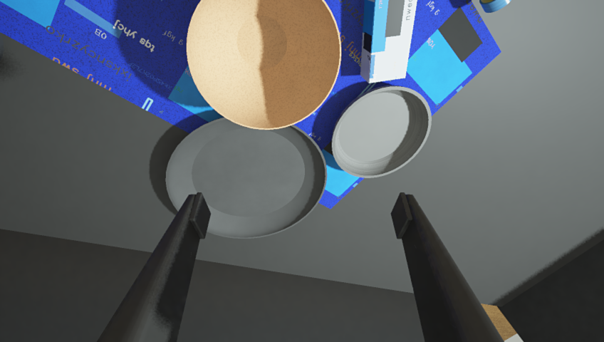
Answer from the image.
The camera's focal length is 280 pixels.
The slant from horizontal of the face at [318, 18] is 64°.
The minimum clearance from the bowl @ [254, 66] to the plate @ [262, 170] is 0.019 m.
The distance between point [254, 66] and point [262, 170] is 0.155 m.
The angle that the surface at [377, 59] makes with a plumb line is 90°.
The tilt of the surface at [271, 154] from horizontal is 0°.
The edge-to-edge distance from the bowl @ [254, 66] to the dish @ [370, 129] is 0.064 m.
